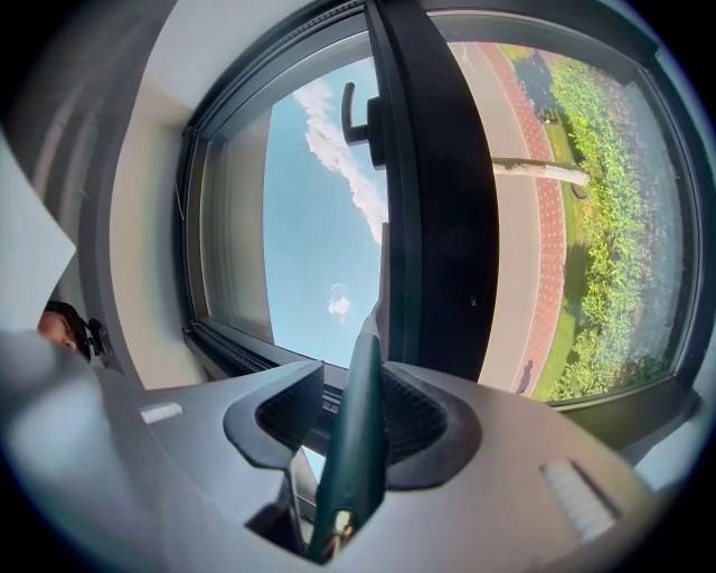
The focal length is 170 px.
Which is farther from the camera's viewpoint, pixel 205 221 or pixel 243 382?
pixel 205 221

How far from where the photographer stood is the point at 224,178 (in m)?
0.536

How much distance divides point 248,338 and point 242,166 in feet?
2.006

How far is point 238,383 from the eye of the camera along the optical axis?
0.063 metres

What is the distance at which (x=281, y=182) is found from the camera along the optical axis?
0.451 meters

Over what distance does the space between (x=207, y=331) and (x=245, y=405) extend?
2.024 ft

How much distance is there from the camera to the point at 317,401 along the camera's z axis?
10.0 centimetres

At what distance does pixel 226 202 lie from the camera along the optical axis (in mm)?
555

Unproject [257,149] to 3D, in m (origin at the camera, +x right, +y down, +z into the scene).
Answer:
(-0.345, -0.467, 0.452)

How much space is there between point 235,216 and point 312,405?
2.345 feet

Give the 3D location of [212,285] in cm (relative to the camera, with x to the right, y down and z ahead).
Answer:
(-58.1, 1.3, 56.2)

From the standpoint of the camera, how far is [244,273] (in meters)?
0.572

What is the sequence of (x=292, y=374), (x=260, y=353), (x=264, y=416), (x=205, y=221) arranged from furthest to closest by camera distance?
(x=205, y=221) > (x=260, y=353) > (x=292, y=374) > (x=264, y=416)

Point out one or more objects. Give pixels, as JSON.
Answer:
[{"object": "glass", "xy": [318, 223]}, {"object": "dark green handle", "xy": [361, 431]}]

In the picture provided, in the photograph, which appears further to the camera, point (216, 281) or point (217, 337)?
point (216, 281)

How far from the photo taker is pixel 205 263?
1.746 ft

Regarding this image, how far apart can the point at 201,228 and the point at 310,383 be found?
0.751 m

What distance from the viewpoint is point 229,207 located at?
552mm
